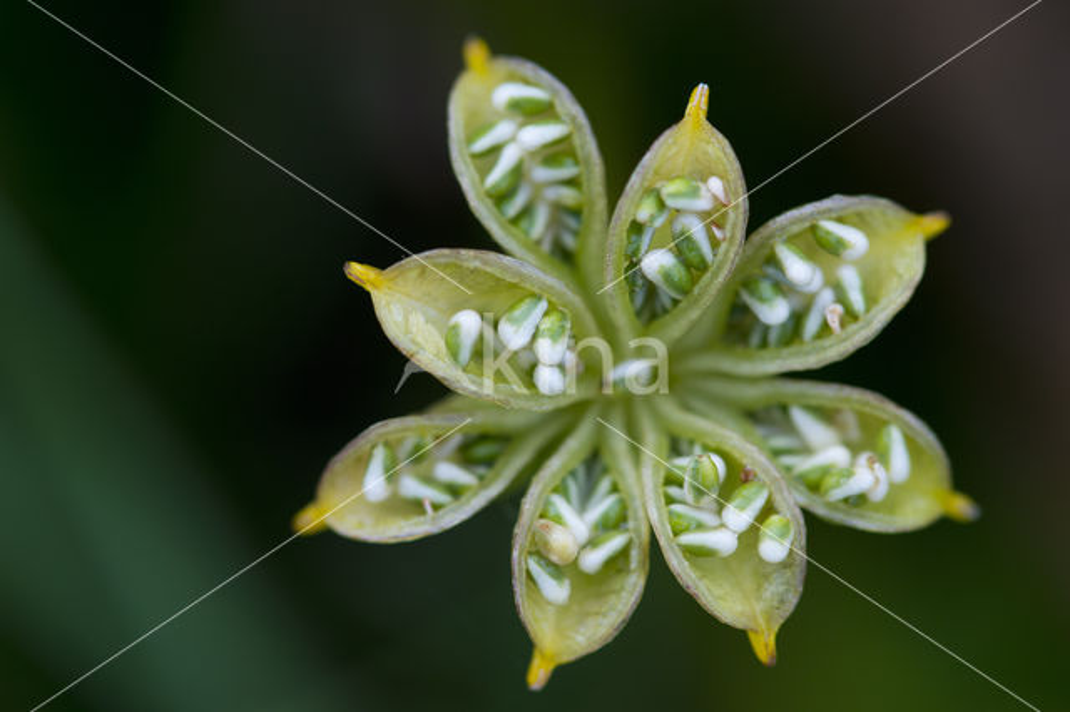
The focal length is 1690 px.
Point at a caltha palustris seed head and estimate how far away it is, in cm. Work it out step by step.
Pixel: (636, 371)
Endpoints: (350, 266), (977, 512)
Apparent span = sqrt((977 - 350)^2 + (512 - 266)^2) = 674 px
Real span ≈ 2.5 cm
Distance = focal length * real span / apparent span = 1690 * 2.5 / 674 = 6.3 cm
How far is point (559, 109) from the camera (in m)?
0.063
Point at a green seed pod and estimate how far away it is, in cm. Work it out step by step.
Pixel: (841, 460)
Endpoints: (711, 376), (972, 517)
Apparent span = sqrt((972 - 711)^2 + (517 - 376)^2) = 297 px
Real span ≈ 1.1 cm
Distance = focal length * real span / apparent span = 1690 * 1.1 / 297 = 6.3 cm
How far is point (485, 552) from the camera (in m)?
0.074
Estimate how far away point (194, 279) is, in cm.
7.3
